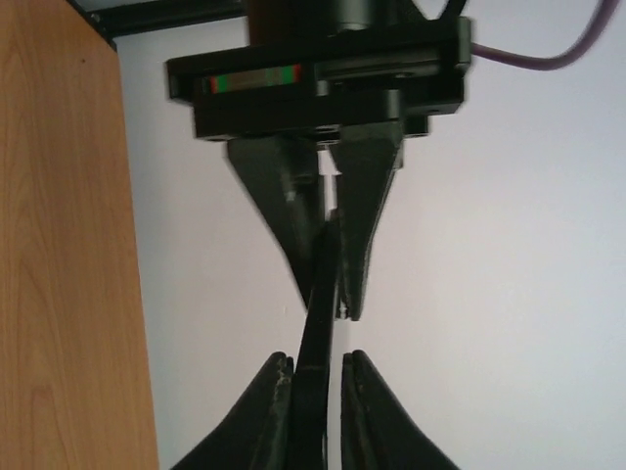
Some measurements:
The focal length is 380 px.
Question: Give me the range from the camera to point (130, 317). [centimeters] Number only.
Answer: 48.8

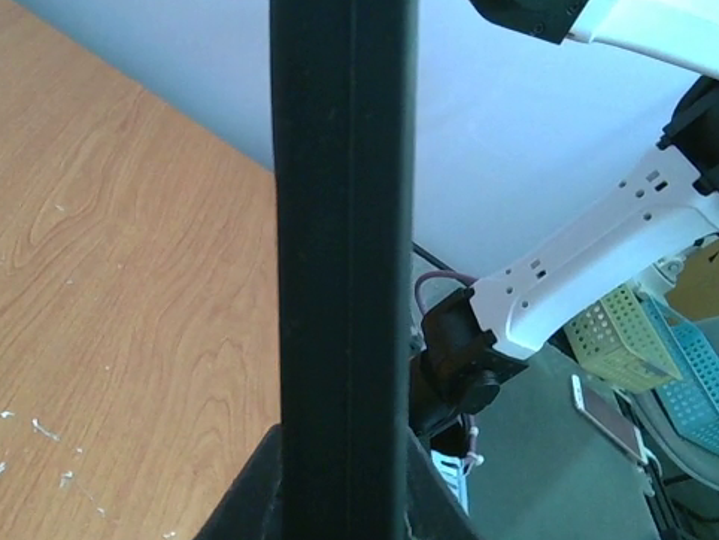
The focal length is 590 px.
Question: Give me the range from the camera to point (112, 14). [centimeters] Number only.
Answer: 63.5

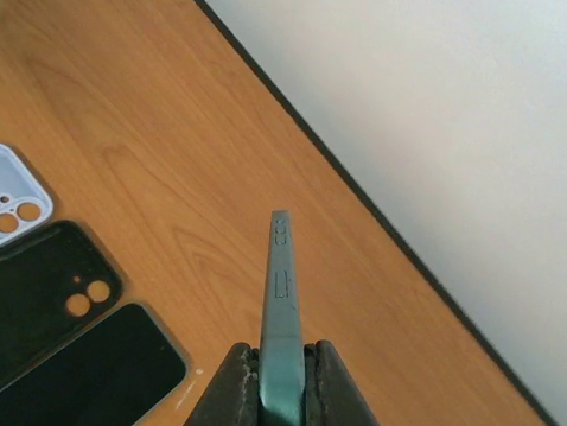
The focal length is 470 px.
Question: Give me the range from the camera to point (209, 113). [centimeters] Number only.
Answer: 46.7

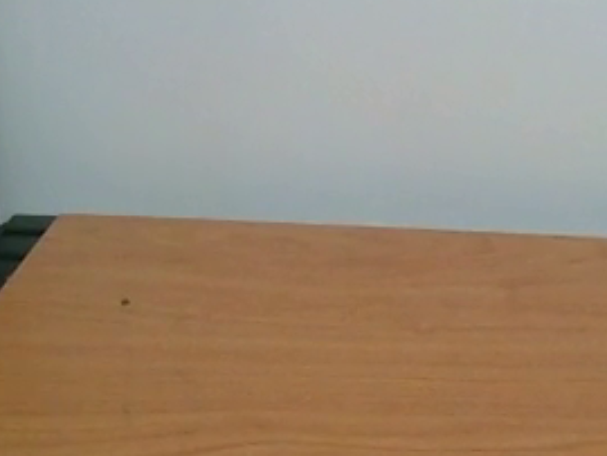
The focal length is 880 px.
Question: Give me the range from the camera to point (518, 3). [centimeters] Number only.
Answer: 45.5

